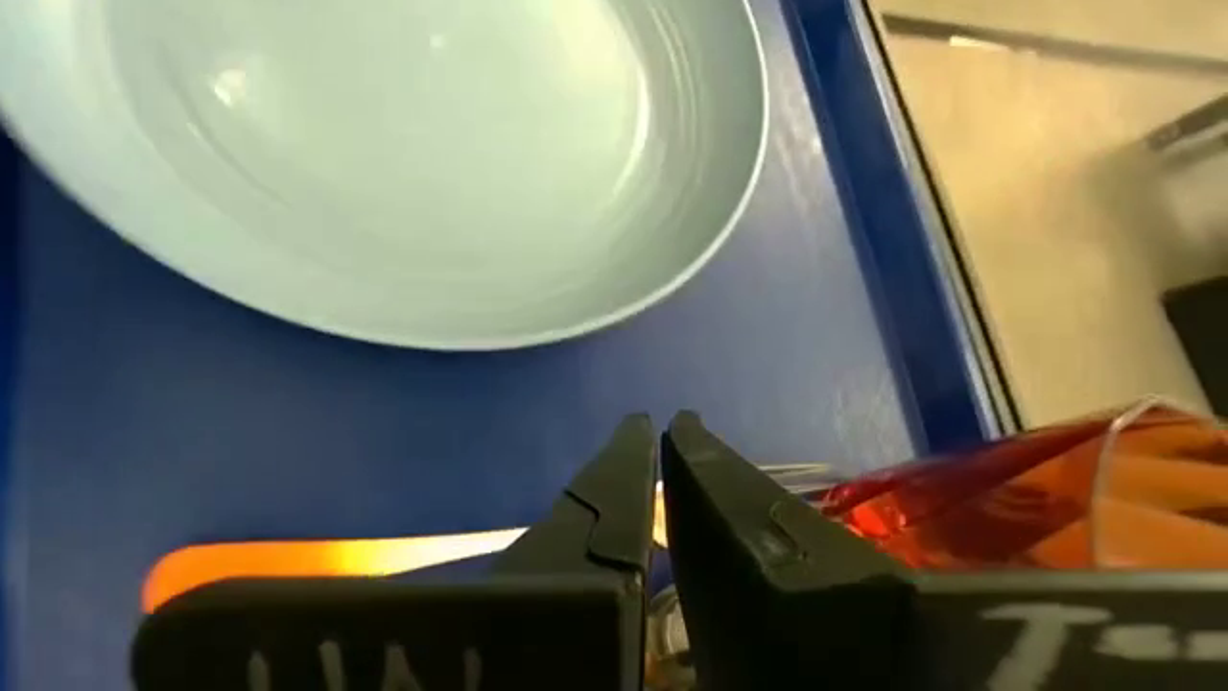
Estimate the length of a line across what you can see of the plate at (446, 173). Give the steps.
True span ≈ 20.4 cm
Opposite edges: (52, 174), (756, 174)
Span in the image = 756 - 52 = 704 px
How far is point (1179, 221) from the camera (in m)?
2.093
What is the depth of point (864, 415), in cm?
28.1
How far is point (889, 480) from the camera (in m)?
0.216
